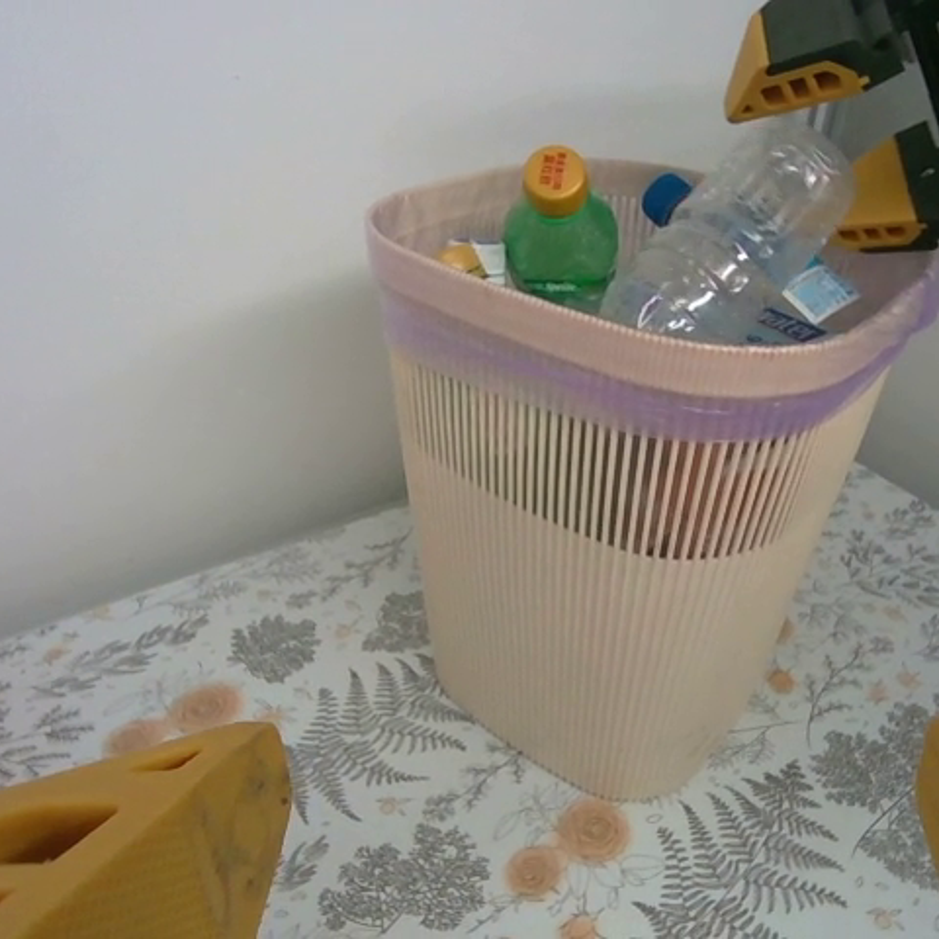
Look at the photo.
Fingertips to the bin at (x=613, y=550): how far?
236 mm away.
